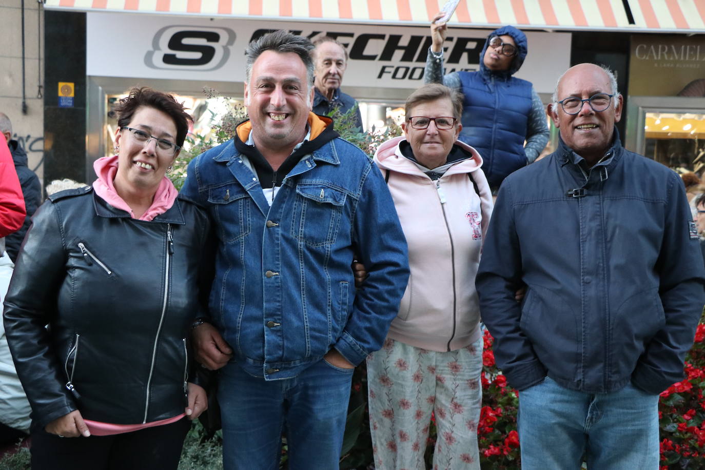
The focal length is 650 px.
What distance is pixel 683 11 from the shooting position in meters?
7.72

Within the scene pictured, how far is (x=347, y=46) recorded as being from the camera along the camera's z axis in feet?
27.6

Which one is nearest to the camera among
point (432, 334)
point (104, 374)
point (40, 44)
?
point (104, 374)

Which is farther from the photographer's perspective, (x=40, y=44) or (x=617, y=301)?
(x=40, y=44)

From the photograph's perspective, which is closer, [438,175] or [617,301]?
[617,301]

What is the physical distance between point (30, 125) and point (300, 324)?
7.12 metres

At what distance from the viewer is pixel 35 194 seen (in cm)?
503

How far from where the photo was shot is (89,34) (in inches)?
310

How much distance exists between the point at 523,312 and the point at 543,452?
0.55 metres

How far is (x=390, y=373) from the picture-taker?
300 centimetres

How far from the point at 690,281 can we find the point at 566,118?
0.77 metres

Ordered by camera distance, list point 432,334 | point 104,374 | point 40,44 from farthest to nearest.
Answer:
point 40,44, point 432,334, point 104,374

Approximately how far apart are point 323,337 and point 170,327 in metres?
0.56

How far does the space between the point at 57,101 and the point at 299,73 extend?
6.63 meters

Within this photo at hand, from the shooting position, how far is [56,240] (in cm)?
221

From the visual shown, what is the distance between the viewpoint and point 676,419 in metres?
3.72

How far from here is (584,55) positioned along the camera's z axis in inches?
346

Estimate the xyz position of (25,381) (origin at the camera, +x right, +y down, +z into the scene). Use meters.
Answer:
(-1.10, 0.49, 2.20)

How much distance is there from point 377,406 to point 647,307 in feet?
4.27

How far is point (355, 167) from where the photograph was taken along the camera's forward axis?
8.59 feet

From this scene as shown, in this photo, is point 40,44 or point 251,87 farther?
point 40,44

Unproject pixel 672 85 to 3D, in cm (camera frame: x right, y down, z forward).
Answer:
(431, -200, 879)

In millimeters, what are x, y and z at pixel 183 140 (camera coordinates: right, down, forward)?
(-657, -368, 2541)
